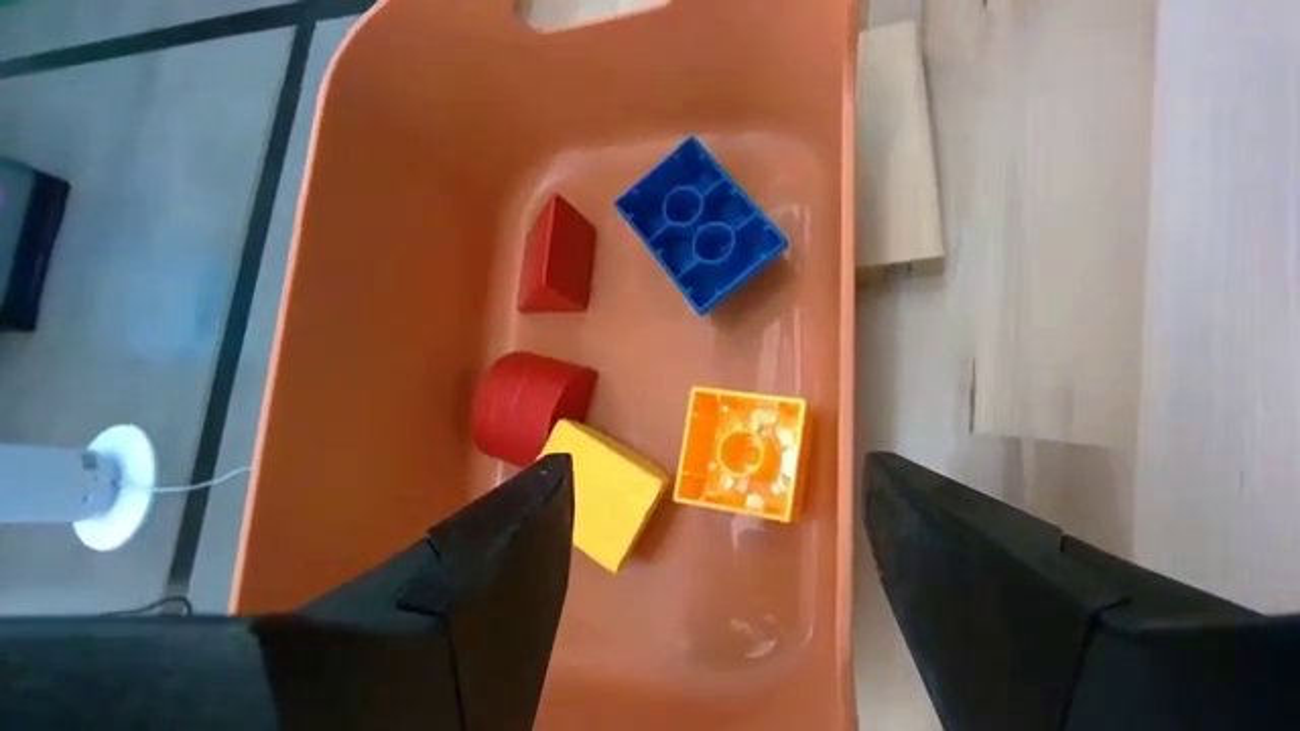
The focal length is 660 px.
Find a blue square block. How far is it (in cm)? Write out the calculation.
Position in the image: (699, 224)
Opposite edges: (660, 261), (742, 189)
Size in the image = √((742 - 660)² + (261 - 189)²) = 109 px
Real size ≈ 3.2 cm
Distance = focal length · real size / size in the image = 660 · 3.2 / 109 = 19.4 cm
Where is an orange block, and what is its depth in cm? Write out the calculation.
Position in the image: (742, 451)
Opposite edges: (733, 512), (752, 392)
Size in the image = √((752 - 733)² + (512 - 392)²) = 121 px
Real size ≈ 3.2 cm
Distance = focal length · real size / size in the image = 660 · 3.2 / 121 = 17.5 cm
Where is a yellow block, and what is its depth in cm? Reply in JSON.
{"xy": [606, 490], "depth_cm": 18.6}
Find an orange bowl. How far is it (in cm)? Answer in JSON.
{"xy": [386, 242], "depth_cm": 19.8}
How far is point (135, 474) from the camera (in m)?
1.578
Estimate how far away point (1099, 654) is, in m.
0.057
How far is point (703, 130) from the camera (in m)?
0.217
